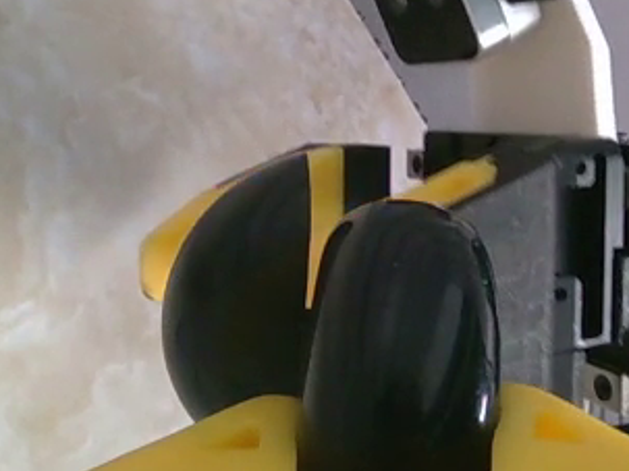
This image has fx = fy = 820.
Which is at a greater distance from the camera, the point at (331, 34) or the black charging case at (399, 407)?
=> the point at (331, 34)
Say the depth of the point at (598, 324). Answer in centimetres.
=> approximately 17.0cm
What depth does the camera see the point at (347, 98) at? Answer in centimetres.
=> approximately 49.7cm
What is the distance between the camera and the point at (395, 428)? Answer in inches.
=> approximately 3.0in
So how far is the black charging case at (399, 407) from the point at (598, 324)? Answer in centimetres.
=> approximately 10.8cm
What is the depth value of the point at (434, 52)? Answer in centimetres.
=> approximately 20.7cm
